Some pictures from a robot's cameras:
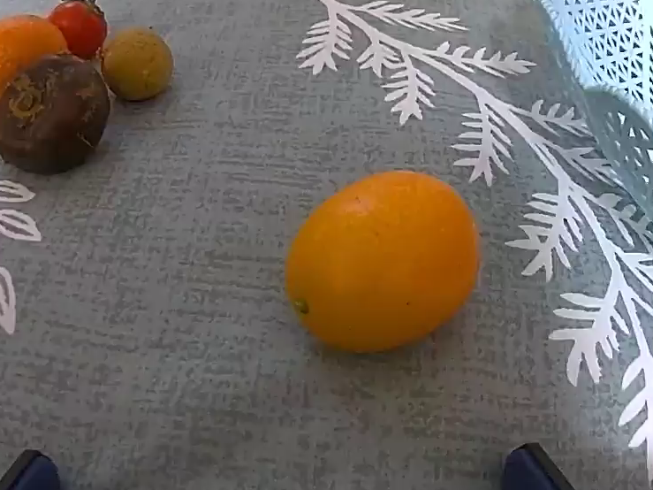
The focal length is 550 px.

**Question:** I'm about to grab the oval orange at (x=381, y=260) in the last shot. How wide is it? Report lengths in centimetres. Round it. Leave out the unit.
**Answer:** 4

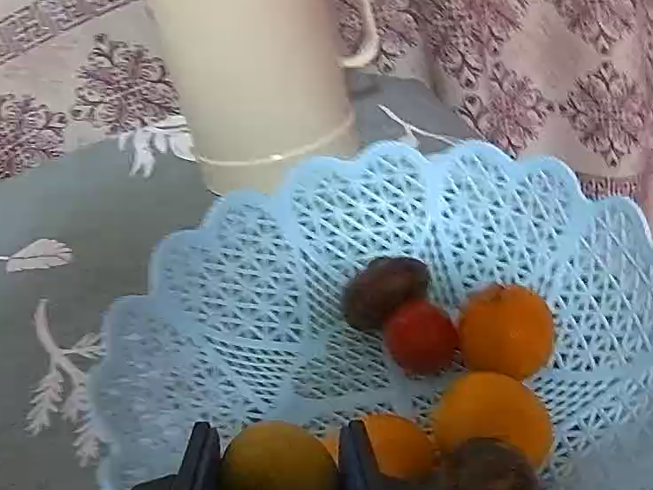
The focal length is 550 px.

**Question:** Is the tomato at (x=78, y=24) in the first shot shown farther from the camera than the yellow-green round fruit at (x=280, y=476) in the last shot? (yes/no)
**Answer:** yes

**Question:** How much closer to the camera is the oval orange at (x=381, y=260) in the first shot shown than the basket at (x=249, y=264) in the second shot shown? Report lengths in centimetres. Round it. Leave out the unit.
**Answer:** 15

